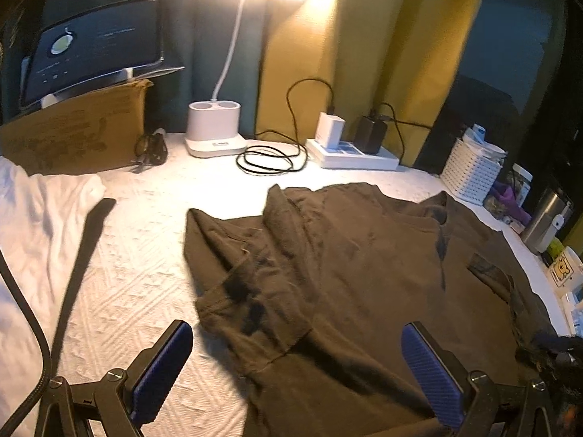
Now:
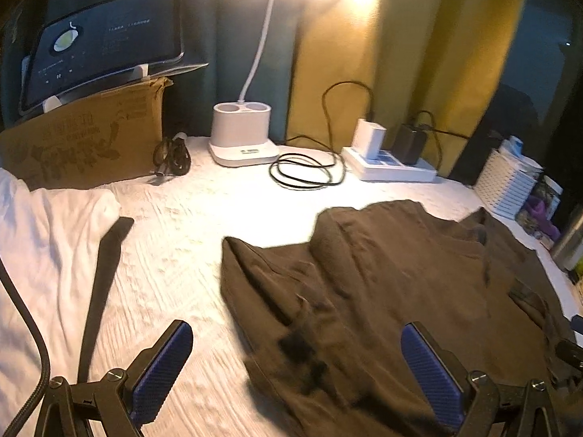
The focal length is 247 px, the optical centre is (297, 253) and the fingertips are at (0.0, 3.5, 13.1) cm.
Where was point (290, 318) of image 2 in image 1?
[238, 271]
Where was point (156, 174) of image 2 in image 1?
[137, 164]
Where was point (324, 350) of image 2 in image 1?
[266, 299]
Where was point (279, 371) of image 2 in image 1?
[223, 311]
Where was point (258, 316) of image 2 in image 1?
[210, 270]
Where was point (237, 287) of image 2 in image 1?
[196, 248]
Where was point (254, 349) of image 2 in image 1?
[203, 293]
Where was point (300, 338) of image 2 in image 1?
[241, 282]
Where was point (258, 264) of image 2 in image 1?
[215, 229]
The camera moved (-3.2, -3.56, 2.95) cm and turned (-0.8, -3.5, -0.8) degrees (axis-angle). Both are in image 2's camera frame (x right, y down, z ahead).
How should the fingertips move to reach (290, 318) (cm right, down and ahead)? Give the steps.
In image 1: (238, 271)
Lens distortion: small
With the camera's turn undone = (238, 271) rotated by (0.8, 3.5, 0.8) degrees = (254, 267)
Shift in y = 267 - 318 = -51 px
Pixels from centre = 267 - 253 = 14 px
Depth = (focal length × move down - pixels from centre × move ahead) / shift = (247 × (-3.56) - 14 × 2.95) / (-51) = (-879.32 - 41.3) / (-51) = -920.62 / (-51) = 18.1 cm
Right of the camera ≈ -0.6 cm
Down from the camera ≈ 4.9 cm
From the fingertips = (right, down, depth) - fingertips = (-0.6, 4.9, 18.1) - (0.0, 3.5, 13.1) = (-0.6, 1.4, 5.0) cm
Would closing now pinch that exact spot? no
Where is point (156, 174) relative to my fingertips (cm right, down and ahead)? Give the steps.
In image 1: (137, 164)
Lens distortion: too large to triangulate
Depth by eye ≈ 26.4 cm
Right of the camera ≈ -17.8 cm
Down from the camera ≈ -10.0 cm
From the fingertips = (right, down, depth) - fingertips = (-17.8, -10.0, 26.4) - (0.0, 3.5, 13.1) = (-17.8, -13.5, 13.3) cm
Would closing now pinch that exact spot? no
